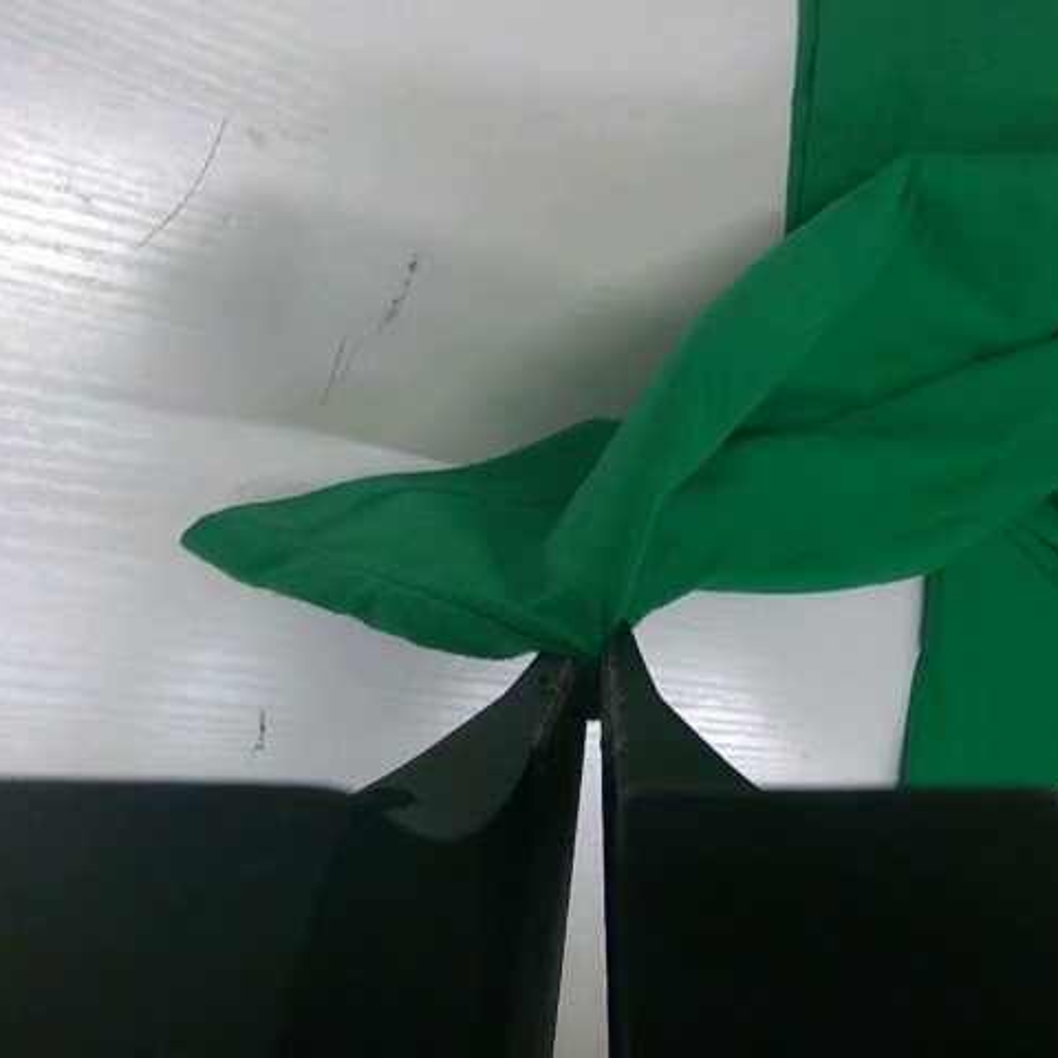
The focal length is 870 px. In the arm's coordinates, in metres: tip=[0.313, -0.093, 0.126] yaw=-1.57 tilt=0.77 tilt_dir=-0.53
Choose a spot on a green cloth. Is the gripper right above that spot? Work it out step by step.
Green cloth: at (992, 364)
Going straight down, the gripper lands at: (538, 590)
Gap right in the picture ≈ 0.171 m
Gap up in the picture ≈ 0.040 m
Picture right, in the arm's axes = (cos(yaw), sin(yaw)) = (cos(-1.57), sin(-1.57)) = (0.001, -1.000)
Picture up, in the arm's axes = (-sin(yaw), cos(yaw)) = (1.000, 0.001)
Move = gap right * picture right + gap up * picture up = 0.171 * (0.001, -1.000) + 0.040 * (1.000, 0.001) = (0.040, -0.171) m
Target = tip + move = (0.313, -0.093) + (0.040, -0.171) = (0.353, -0.264) m
Distance to move = sqrt(0.040^2 + (-0.171)^2) = 0.176 m
Lined up (within 0.02 m)? 0.176 >= 0.02, so no
